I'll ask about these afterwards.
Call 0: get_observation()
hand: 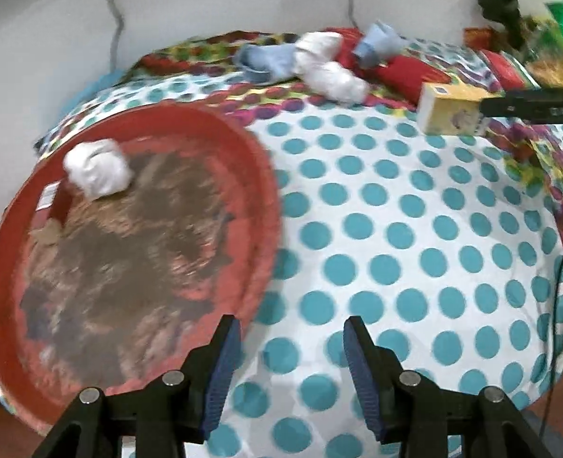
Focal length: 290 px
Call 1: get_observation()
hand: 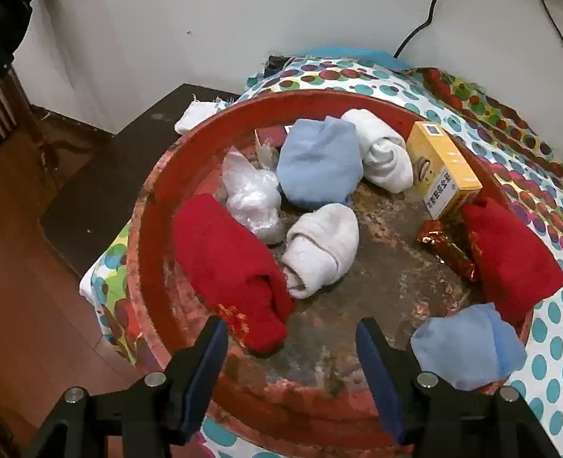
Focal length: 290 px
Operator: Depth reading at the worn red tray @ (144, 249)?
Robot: 189 millimeters.
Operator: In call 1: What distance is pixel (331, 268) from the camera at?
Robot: 179 millimeters.
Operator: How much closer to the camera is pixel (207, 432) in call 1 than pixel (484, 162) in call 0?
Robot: 98 millimeters.
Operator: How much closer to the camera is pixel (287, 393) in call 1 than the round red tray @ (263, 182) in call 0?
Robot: 37 millimeters.
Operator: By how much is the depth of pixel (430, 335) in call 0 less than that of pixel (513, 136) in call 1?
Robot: 170 millimeters.
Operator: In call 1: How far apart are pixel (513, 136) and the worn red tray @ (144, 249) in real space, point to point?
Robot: 521 millimeters.
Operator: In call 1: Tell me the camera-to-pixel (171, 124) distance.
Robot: 557 millimeters.
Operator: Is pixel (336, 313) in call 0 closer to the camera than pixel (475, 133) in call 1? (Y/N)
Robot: Y.
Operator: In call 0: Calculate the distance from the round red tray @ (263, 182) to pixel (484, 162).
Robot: 237 millimeters.
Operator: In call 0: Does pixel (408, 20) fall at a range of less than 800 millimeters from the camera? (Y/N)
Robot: Y.
